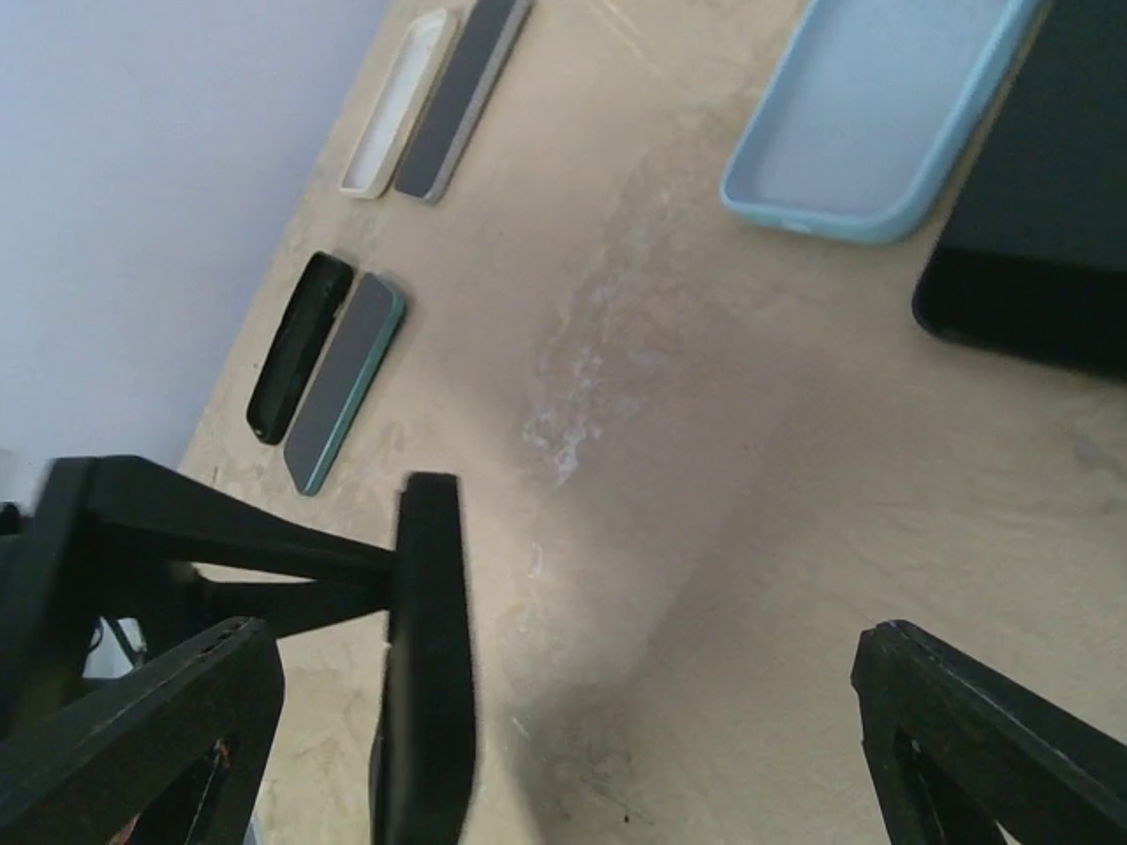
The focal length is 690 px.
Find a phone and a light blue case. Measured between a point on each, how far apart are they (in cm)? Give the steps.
Phone: at (374, 315), depth ~ 44.0 cm
Light blue case: at (883, 87), depth ~ 22.0 cm
Gap in the image plane ~ 22.7 cm
Depth gap = 44.0 - 22.0 = 22.0 cm
Straight-line distance = sqrt(gap in the image plane**2 + depth gap**2) = sqrt(22.7**2 + 22.0**2) = 31.6 cm
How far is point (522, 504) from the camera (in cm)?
29.6
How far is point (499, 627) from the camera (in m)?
0.283
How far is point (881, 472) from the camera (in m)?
0.189
